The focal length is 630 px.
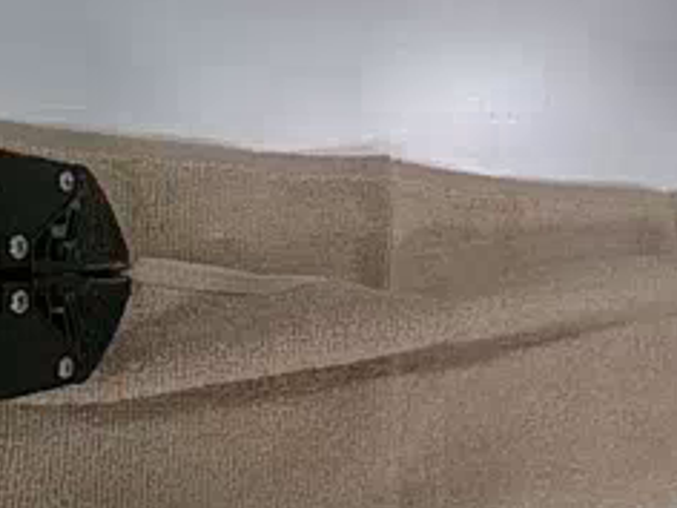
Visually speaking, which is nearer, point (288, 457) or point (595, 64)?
point (288, 457)

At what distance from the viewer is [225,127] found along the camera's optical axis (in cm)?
25.2

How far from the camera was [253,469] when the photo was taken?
228mm

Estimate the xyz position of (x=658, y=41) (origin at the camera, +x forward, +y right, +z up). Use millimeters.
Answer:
(359, 184, 122)

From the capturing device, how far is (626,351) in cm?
30.5

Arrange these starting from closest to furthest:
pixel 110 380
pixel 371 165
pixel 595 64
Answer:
pixel 110 380 < pixel 371 165 < pixel 595 64

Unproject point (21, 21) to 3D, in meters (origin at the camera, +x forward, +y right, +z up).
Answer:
(0.226, -0.115, 0.084)

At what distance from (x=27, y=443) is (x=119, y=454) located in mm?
29

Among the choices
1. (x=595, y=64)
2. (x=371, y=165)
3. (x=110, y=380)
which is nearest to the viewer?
(x=110, y=380)

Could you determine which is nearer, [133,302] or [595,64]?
[133,302]

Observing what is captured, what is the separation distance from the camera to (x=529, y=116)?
315 mm

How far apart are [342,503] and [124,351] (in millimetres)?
101

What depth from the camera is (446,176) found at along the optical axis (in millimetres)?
284

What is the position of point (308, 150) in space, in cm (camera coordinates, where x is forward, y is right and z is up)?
(26.5, -1.3, 4.4)

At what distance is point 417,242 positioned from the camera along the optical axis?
0.271 metres

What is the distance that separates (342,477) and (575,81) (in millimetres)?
235

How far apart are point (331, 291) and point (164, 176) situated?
0.077m

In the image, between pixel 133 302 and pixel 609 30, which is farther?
pixel 609 30

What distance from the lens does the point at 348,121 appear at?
0.274m

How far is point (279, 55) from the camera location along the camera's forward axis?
265mm

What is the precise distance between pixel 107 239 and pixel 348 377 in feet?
0.352

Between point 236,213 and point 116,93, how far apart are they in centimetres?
6.4

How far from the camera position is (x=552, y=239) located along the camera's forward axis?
30.5cm
